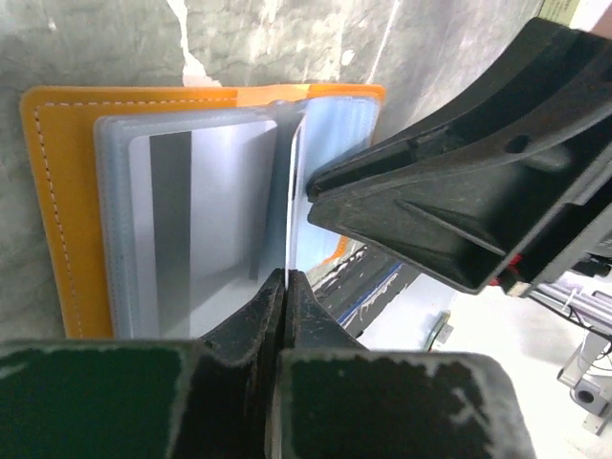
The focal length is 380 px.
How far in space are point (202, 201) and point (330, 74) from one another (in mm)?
85

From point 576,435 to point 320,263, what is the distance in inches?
35.15

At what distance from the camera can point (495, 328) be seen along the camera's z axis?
100.8 centimetres

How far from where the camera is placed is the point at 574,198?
131mm

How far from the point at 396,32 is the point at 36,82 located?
165mm

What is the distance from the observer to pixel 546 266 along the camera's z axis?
0.149m

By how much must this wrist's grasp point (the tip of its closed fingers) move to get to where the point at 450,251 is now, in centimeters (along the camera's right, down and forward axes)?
(6.3, -1.0, 1.5)

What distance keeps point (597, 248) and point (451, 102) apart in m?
0.090

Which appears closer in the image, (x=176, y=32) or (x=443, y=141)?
(x=176, y=32)

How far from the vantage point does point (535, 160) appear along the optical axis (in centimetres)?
13.0

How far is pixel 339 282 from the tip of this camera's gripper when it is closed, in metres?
0.126

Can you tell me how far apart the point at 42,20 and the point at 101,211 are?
4.5cm

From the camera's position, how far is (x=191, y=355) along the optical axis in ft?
0.111

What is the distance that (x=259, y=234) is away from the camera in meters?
0.157

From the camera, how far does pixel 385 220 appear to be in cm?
15.5

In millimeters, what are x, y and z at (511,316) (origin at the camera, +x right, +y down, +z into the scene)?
(545, 222, 983)

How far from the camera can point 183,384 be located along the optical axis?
0.105 ft

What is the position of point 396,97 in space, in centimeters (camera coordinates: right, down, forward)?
(5.3, -7.9, 21.9)

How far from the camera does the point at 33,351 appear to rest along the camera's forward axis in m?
0.033

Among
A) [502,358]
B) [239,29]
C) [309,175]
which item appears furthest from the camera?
[502,358]

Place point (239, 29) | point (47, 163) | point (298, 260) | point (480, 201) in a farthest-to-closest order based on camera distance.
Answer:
1. point (298, 260)
2. point (480, 201)
3. point (239, 29)
4. point (47, 163)

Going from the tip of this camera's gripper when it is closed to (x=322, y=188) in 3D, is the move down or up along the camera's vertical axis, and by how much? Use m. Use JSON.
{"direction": "up", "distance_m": 0.038}

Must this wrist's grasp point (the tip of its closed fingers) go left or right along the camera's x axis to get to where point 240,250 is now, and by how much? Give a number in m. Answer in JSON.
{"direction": "left", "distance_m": 0.027}

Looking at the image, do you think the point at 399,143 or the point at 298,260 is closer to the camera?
the point at 399,143

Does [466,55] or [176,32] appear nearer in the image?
[176,32]

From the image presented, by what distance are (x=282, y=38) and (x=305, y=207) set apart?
73 millimetres

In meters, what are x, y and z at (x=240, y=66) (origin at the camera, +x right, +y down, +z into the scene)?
(-0.021, -0.055, 0.124)
